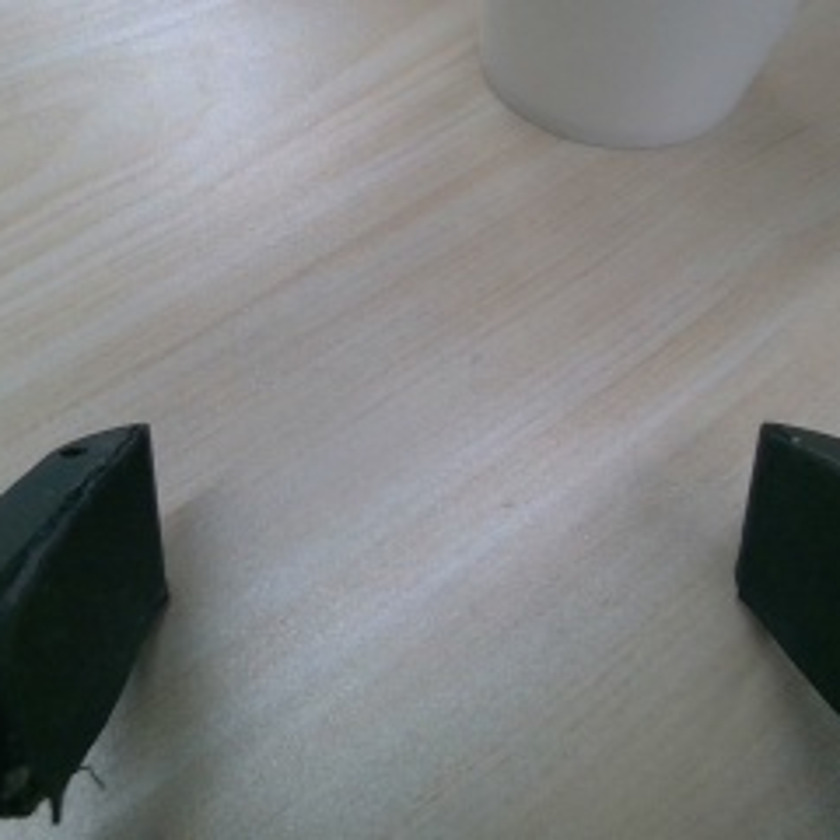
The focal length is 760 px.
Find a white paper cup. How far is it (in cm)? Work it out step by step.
Location: (617, 71)
Edges: (488, 73), (757, 73)
Size in the image = 757 - 488 = 269 px
Actual size ≈ 5.1 cm
Depth = focal length * actual size / size in the image = 760 * 5.1 / 269 = 14.4 cm
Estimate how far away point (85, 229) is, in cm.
14.1
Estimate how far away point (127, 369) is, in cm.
12.6
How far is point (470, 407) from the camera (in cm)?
12.3
